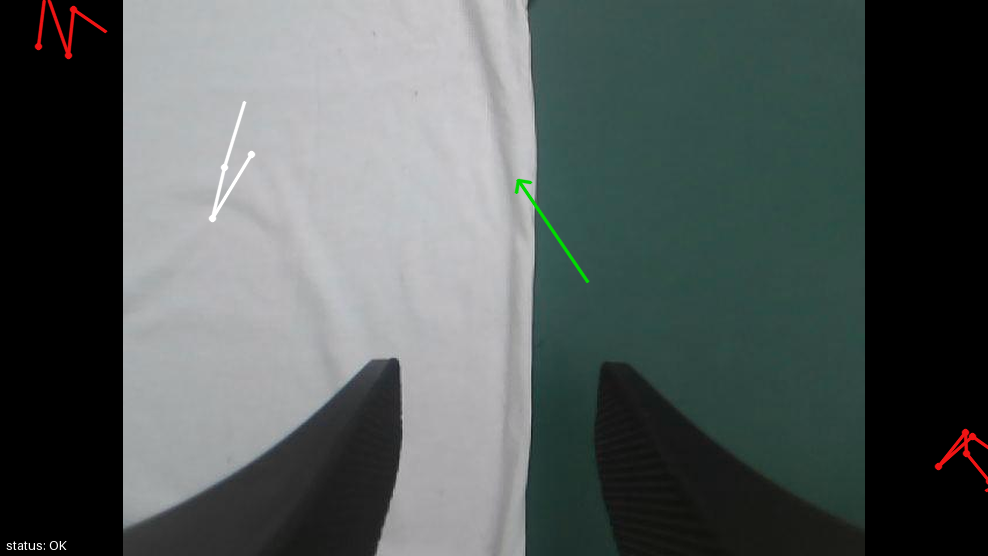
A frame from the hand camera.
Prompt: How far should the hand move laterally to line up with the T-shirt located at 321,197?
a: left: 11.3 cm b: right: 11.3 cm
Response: a: left: 11.3 cm

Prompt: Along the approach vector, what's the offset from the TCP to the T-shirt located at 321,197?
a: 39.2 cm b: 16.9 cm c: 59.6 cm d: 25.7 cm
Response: d: 25.7 cm

